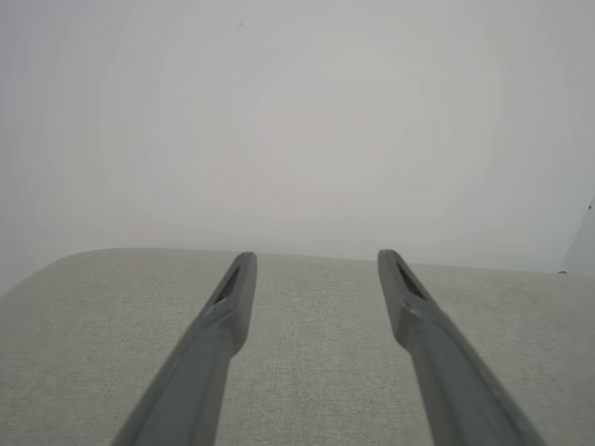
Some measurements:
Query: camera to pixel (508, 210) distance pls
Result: 639 millimeters
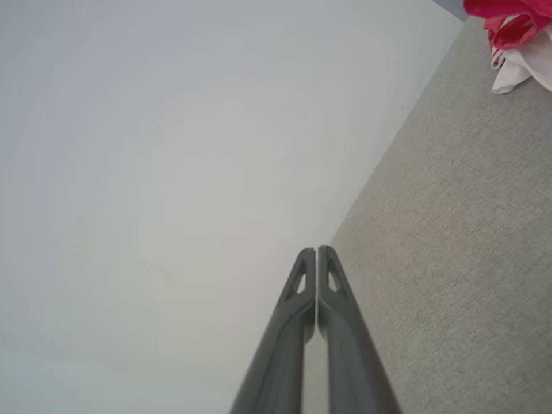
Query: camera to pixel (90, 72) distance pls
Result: 509 millimeters
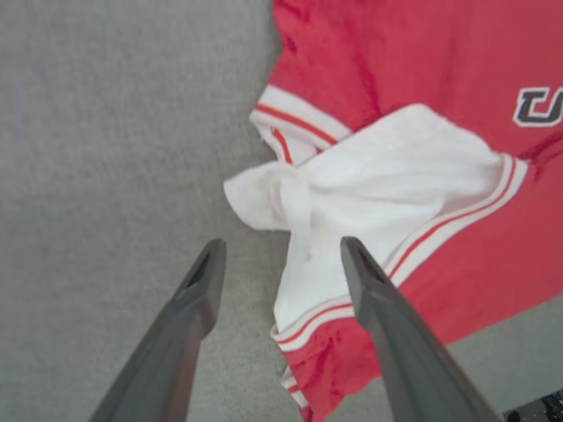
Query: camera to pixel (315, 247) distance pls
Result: 136 millimeters
